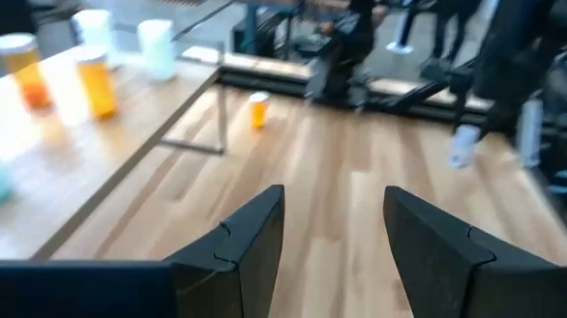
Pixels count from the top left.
The small orange bottle near (91, 53) would end up on which side, right or left, if the picture were turned through 360°?
left

Is more or less of the small orange bottle near (91, 53) found on the photo's left half than on its right half?
more

